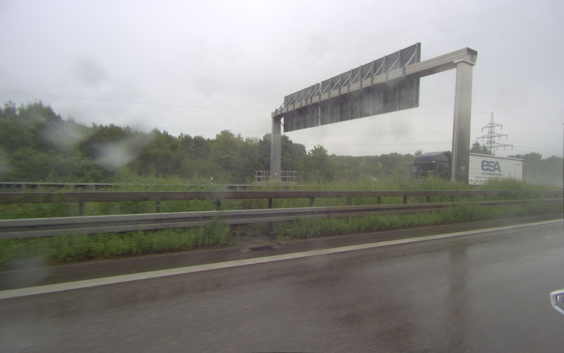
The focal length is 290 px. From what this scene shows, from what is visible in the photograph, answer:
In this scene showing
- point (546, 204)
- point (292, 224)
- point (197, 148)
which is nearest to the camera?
point (292, 224)

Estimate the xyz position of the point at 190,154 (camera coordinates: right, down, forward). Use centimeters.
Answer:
(-1897, -466, 5875)

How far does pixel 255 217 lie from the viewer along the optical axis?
6809 millimetres

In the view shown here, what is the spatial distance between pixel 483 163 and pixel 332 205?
28100 mm

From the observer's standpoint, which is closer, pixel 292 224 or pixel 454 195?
pixel 292 224

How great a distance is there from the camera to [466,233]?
10771 mm

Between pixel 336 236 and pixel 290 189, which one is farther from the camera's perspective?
pixel 290 189

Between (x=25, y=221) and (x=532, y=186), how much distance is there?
2118 centimetres

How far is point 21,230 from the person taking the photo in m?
4.66

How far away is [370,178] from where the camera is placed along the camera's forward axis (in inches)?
444

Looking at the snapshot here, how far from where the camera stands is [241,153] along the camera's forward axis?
49803 mm

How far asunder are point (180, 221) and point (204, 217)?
48cm

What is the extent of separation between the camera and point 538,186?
1667 centimetres

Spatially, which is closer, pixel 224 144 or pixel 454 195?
pixel 454 195

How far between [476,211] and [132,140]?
4621 cm

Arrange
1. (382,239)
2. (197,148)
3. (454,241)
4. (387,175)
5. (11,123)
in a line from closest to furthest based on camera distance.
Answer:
1. (382,239)
2. (454,241)
3. (387,175)
4. (11,123)
5. (197,148)

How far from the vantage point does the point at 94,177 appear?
967 inches

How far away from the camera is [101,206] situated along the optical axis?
5791 millimetres

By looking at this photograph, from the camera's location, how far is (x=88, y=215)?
16.9 ft

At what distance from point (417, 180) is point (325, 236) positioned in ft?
22.0

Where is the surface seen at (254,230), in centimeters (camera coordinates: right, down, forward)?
(-79, 132, 770)

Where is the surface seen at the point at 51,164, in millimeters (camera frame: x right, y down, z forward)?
(-19021, -1129, 23629)

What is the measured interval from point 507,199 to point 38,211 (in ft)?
55.0
